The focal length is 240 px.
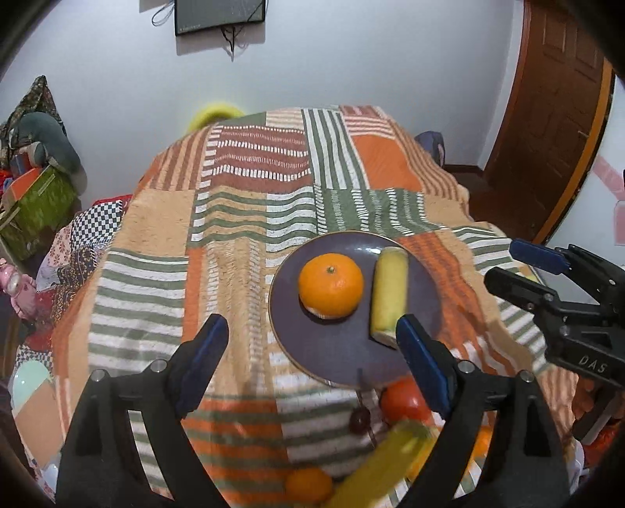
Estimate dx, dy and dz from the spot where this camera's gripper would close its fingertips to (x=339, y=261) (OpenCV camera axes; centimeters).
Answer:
(2.6, -2.6, 10.6)

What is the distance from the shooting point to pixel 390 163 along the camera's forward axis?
444mm

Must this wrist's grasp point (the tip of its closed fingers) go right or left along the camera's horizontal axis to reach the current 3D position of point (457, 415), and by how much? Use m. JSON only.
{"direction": "right", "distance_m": 0.041}

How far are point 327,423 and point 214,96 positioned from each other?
1.259 m

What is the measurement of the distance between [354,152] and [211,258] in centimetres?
34.6

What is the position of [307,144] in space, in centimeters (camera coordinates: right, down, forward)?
(-1.2, -21.8, 45.3)

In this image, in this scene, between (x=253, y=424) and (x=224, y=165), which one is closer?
(x=253, y=424)

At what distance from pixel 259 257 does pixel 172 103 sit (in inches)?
43.29

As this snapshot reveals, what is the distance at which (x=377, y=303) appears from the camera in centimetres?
23.4

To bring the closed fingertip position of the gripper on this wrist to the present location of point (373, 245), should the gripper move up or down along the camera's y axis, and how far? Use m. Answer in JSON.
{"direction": "up", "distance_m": 0.043}

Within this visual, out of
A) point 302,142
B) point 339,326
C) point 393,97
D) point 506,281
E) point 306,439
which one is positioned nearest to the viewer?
point 506,281

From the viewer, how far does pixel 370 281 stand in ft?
0.896

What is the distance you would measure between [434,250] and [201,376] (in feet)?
1.073

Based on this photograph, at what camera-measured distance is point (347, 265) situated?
0.234 metres

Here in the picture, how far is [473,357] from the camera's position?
8.17 inches

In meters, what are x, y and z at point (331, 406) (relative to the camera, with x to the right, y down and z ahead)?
(0.017, 0.140, 0.185)

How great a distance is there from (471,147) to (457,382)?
2220mm

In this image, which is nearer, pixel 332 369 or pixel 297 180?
pixel 332 369

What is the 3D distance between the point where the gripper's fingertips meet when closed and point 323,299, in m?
0.091

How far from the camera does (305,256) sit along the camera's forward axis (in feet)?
0.934

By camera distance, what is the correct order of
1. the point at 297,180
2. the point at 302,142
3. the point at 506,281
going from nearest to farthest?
the point at 506,281 < the point at 297,180 < the point at 302,142

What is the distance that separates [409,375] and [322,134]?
46.7cm

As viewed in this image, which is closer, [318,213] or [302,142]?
[318,213]

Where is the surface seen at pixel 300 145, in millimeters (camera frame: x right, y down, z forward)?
(-26, -212, 447)

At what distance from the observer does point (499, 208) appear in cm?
151.9

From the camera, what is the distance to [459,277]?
0.911 ft

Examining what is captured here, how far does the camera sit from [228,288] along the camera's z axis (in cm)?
25.8
